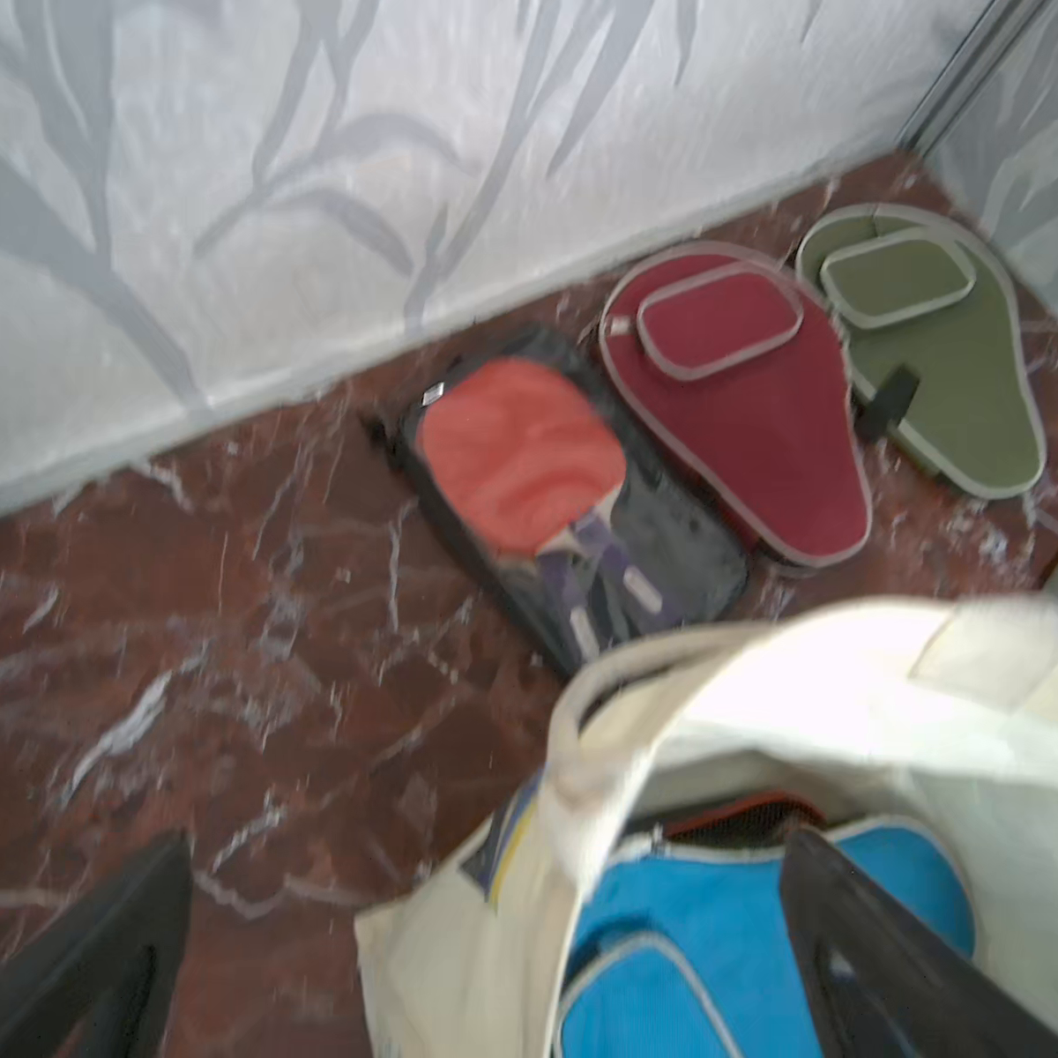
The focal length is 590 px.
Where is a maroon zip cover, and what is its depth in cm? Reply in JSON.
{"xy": [752, 428], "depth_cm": 47.5}
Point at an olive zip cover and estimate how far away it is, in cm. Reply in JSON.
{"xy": [942, 368], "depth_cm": 52.5}
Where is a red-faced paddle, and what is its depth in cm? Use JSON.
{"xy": [516, 452], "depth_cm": 47.4}
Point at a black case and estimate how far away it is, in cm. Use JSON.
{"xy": [678, 549], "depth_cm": 44.9}
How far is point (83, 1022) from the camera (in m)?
0.077
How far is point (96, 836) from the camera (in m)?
0.393
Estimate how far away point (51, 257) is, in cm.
35.7
